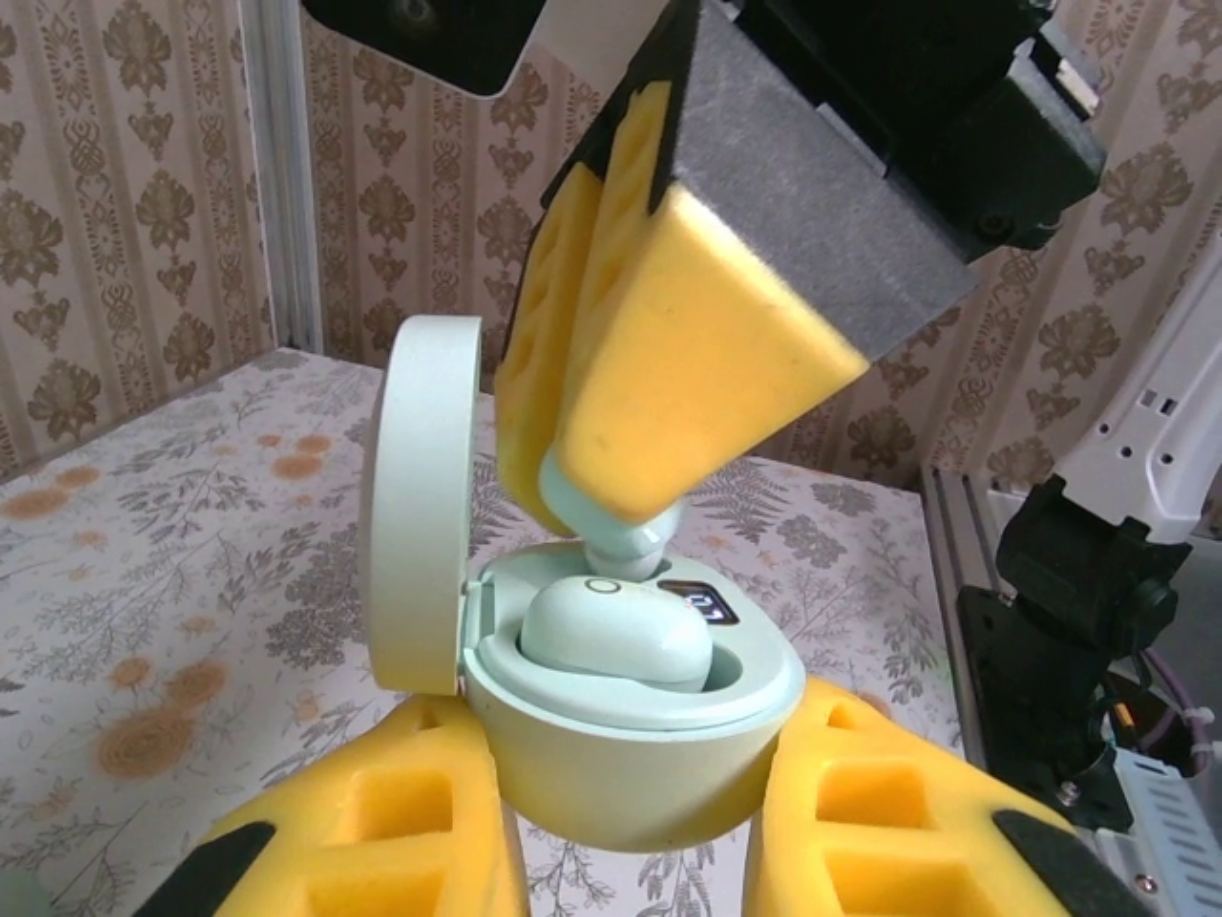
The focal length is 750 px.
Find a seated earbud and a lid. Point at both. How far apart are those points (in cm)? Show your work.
Seated earbud: pixel (596, 625), depth ≈ 8.8 cm
Lid: pixel (417, 449), depth ≈ 8.4 cm
Offset in the image plane ≈ 2.9 cm
Depth offset = 8.8 - 8.4 = 0.4 cm
Straight-line distance = √(offset in the image plane² + depth offset²) = √(2.9² + 0.4²) = 2.9 cm
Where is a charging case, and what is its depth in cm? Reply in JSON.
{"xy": [625, 765], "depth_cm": 8.0}
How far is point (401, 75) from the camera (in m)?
0.74
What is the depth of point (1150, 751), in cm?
47.1
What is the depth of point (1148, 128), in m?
0.59
